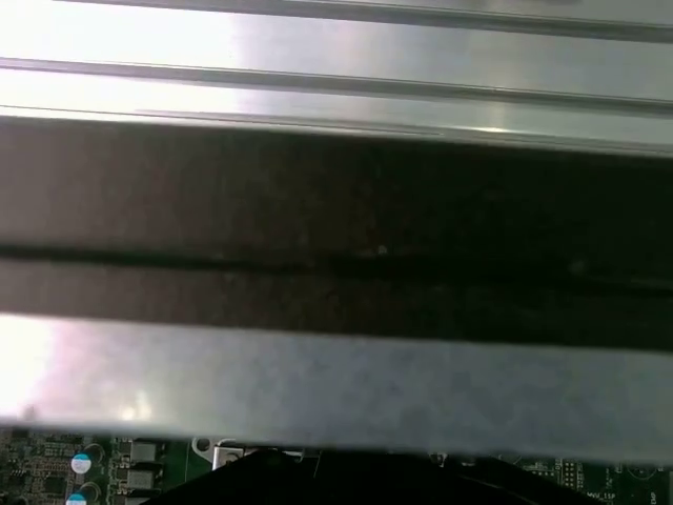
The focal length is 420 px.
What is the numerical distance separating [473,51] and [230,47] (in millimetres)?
120

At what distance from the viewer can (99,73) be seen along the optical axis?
0.203 metres

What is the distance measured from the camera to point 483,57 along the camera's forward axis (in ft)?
0.674

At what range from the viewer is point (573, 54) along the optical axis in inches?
8.11

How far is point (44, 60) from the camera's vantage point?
0.203 meters

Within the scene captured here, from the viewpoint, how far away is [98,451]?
0.164 metres

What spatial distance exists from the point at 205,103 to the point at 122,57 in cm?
4.7

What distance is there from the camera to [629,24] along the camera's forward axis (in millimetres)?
209

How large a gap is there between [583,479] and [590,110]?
6.67 inches

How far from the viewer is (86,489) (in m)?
0.162

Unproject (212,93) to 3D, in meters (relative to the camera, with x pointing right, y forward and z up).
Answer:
(-0.059, 0.203, 0.080)

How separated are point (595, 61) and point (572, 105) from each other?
0.083 ft

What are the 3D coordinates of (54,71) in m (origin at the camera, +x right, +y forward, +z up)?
(-0.138, 0.203, 0.091)

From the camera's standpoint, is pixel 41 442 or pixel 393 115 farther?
pixel 393 115

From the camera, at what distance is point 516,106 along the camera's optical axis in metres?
0.205

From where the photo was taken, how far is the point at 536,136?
0.206 metres

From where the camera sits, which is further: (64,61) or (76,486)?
(64,61)

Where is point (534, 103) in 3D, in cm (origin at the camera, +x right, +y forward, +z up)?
(10.0, 20.6, 7.6)

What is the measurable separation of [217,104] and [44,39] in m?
0.091

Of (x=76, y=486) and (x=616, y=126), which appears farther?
(x=616, y=126)

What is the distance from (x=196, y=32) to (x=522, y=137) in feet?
0.556
